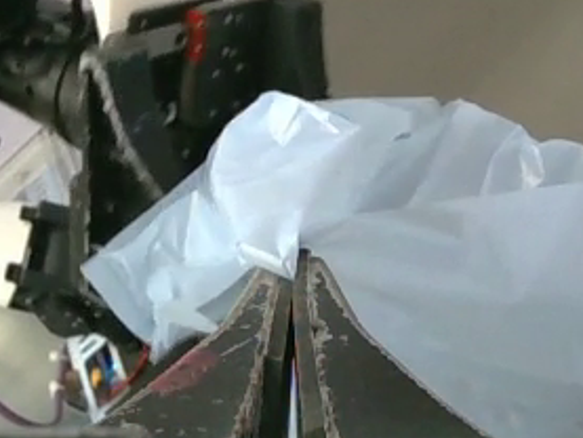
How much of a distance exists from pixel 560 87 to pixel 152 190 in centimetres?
39.3

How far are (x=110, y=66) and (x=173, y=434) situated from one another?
0.21 metres

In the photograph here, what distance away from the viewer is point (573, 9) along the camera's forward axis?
1.992 ft

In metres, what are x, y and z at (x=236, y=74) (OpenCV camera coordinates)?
(-0.022, -0.060, 0.338)

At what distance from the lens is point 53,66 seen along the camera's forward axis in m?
0.35

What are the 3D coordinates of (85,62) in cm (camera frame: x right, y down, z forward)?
(-6.7, -5.2, 26.9)

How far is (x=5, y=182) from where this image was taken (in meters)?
0.91

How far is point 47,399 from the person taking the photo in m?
0.74

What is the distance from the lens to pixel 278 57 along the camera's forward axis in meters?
0.35

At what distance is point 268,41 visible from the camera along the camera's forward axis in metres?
0.34

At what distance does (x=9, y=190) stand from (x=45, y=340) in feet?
0.68

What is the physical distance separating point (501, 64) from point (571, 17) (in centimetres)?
6.1

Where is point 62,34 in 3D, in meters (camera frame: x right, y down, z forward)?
(-0.097, -0.079, 0.349)

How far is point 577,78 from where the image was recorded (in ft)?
1.91

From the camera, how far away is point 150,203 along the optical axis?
0.30 meters

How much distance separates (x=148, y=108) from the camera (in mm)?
284

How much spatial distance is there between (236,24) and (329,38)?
0.42 metres
